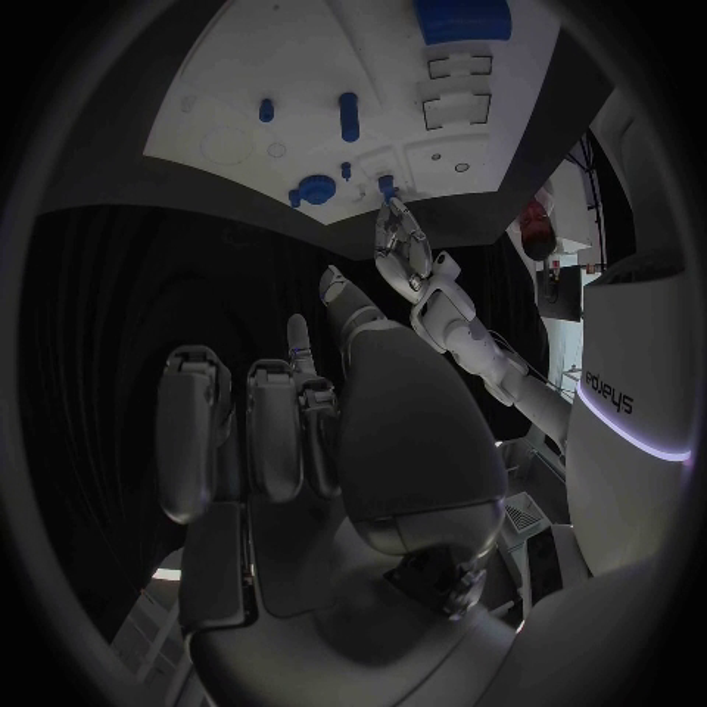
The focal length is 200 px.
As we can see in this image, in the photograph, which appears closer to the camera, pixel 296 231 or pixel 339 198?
pixel 339 198

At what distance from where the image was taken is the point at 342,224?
0.48 m

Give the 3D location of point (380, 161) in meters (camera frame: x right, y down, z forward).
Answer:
(0.047, -0.218, 0.230)

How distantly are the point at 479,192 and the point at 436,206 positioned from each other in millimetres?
111

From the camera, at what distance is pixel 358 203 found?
1.205 feet

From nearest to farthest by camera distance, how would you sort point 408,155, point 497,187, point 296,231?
point 408,155 < point 497,187 < point 296,231

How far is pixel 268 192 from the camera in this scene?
0.27 meters

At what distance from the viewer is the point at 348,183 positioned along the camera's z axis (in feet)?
0.94

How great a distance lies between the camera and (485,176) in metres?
0.23

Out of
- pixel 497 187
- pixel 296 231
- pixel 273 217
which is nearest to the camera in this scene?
pixel 497 187

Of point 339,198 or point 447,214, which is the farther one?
point 447,214

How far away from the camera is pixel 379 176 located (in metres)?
0.27

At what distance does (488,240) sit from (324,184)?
639 millimetres

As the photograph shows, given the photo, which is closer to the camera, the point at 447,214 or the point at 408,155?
the point at 408,155

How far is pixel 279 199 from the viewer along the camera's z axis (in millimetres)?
304

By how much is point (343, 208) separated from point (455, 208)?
0.27 metres

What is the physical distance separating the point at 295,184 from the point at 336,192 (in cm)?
7.9

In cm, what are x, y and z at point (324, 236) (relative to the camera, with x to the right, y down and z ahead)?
(-6.9, -27.7, 54.9)

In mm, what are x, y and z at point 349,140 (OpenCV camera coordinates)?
(2, -148, 135)

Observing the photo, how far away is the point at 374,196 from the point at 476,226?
0.36 m

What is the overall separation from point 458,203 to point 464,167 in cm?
15.9

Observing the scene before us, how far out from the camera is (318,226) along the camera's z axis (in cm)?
46.6

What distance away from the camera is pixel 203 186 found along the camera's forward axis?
205 mm
